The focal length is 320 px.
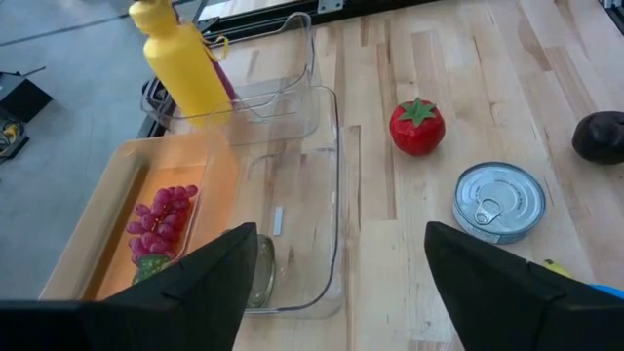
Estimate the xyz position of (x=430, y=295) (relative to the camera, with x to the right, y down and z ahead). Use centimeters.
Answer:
(11.9, 12.1, 32.2)

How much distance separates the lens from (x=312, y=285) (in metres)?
0.360

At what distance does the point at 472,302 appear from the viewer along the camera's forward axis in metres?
0.081

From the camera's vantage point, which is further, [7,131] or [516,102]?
[7,131]

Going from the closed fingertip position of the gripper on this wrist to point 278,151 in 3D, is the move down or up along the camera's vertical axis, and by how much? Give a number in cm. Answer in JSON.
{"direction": "up", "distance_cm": 5.9}

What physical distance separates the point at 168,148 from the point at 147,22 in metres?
0.180

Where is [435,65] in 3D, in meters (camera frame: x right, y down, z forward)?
(0.188, -0.176, 0.491)

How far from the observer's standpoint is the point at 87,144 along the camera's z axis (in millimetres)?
2139

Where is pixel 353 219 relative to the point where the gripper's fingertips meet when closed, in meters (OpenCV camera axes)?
(0.037, 0.032, 0.280)

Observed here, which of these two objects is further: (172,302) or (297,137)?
(297,137)

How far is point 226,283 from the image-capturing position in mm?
78

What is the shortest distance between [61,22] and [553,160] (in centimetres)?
458.5

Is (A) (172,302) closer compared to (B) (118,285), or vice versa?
(A) (172,302)

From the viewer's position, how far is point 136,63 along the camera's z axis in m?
2.573

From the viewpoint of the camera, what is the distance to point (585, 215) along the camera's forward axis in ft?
1.061

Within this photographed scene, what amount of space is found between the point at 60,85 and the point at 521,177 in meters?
3.461

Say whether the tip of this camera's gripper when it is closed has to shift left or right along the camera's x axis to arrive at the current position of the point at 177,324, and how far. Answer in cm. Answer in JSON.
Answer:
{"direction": "left", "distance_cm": 3.5}

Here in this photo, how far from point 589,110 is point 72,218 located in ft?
7.361

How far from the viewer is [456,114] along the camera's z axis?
0.432 meters

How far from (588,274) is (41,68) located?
4035 mm

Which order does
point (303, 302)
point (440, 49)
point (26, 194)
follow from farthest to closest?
point (26, 194), point (440, 49), point (303, 302)

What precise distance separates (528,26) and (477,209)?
1.148 feet

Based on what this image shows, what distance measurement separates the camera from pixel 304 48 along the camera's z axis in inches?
23.62

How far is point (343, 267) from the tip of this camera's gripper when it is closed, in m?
0.267

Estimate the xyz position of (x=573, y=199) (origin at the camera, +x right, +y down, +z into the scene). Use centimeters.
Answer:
(27.8, 2.3, 33.5)

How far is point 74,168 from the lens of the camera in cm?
203.7

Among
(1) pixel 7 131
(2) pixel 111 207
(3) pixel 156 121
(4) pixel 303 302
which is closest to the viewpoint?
(4) pixel 303 302
